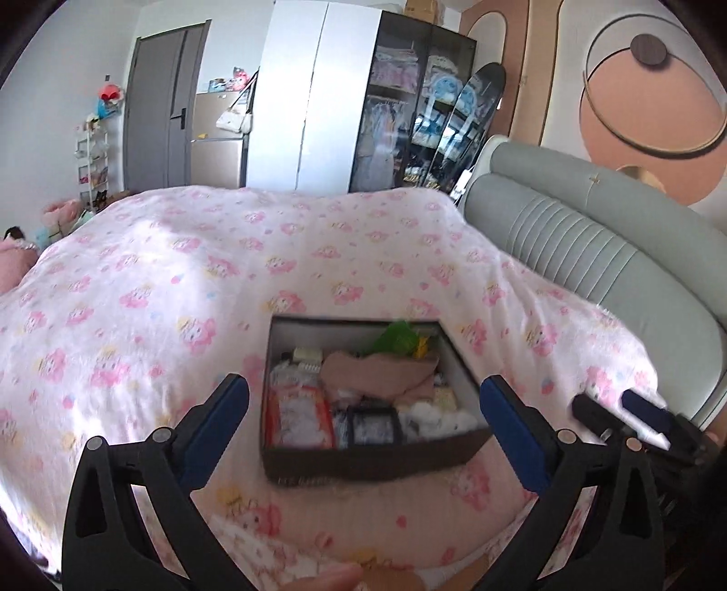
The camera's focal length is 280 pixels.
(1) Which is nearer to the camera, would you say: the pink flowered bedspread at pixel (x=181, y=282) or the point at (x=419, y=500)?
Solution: point at (x=419, y=500)
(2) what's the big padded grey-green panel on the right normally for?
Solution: It's a headboard, used to lean against and to finish off the head end of a bed.
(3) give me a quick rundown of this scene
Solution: It's a bedroom seen from above a bed, with an open dark-rimmed box of mixed items sitting on the covers and black gripper jaws with blue pads in the foreground. A tall wardrobe with white and glass doors and a grey door stand at the back. The wall on the right has large round decorative shapes.
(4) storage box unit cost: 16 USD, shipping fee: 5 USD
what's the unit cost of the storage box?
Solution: The storage box unit cost is 16 USD.
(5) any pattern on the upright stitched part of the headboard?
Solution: Yes, its middle section has a row of parallel stitched ridges.
